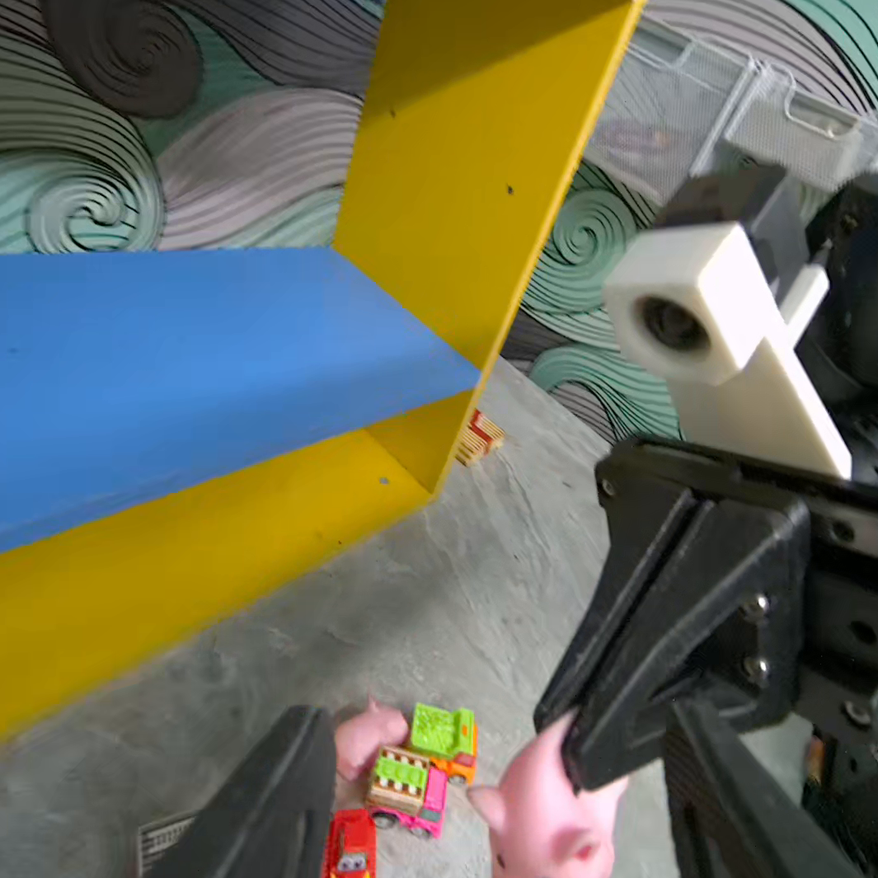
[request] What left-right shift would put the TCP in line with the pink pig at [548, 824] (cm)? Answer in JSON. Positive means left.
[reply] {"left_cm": -1.3}
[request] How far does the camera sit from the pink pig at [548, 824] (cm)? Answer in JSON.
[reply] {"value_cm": 13.8}
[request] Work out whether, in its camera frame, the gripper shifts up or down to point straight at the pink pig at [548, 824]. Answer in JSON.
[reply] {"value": "down"}
